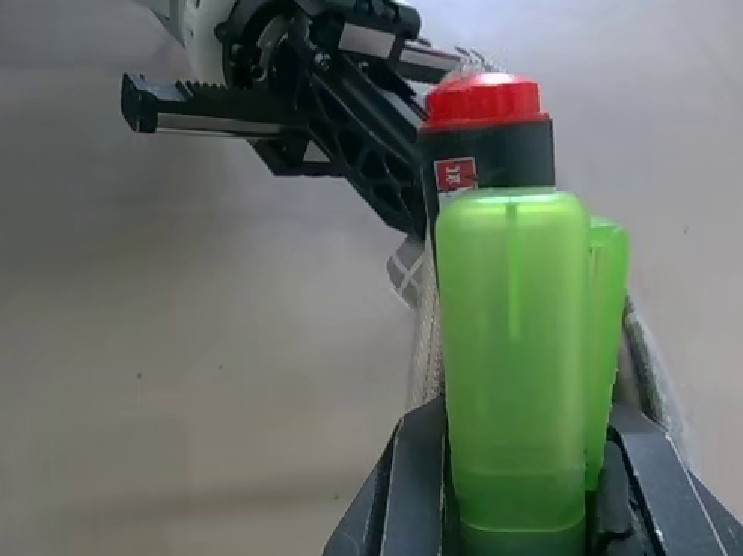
For this image, determine the depth of the red cap. Roughly is fine. Say it as you would aloud. Answer: eight centimetres
